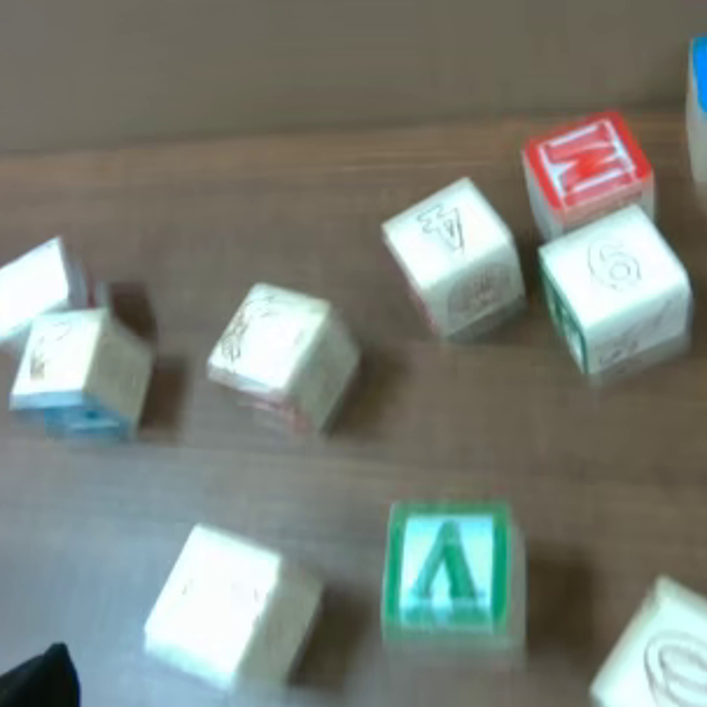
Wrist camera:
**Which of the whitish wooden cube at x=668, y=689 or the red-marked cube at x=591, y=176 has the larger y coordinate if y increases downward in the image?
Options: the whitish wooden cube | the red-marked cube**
the whitish wooden cube

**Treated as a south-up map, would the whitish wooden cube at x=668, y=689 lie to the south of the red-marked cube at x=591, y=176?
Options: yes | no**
no

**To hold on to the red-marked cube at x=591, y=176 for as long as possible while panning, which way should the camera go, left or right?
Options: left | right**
right

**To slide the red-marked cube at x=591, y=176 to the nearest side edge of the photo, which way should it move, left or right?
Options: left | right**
right

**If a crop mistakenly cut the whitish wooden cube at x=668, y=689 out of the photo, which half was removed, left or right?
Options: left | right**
right

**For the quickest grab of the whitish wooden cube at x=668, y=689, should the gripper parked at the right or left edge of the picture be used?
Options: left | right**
right

